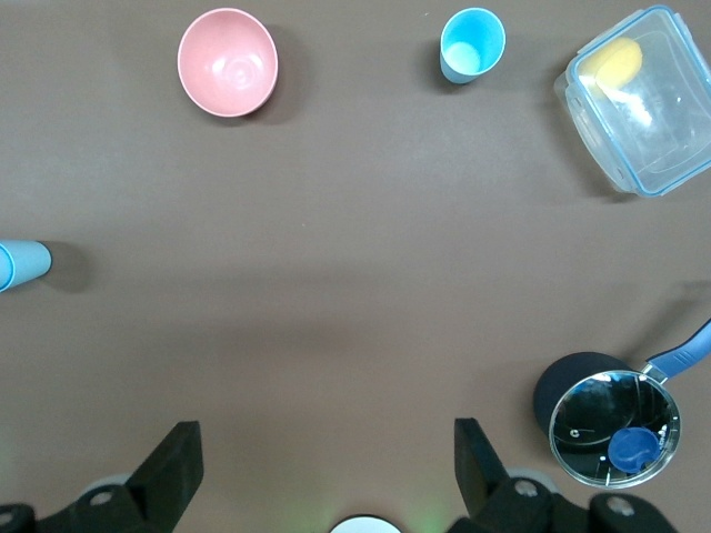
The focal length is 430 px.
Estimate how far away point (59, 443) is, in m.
0.728
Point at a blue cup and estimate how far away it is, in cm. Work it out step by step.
Pixel: (26, 260)
Edge pixels: (25, 241), (25, 281)
Apparent size = 281 - 241 = 40 px
True size ≈ 5.9 cm
Distance from the camera = focal length * true size / apparent size = 430 * 5.9 / 40 = 63.4 cm
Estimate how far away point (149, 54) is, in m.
0.615
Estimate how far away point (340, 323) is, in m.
0.661
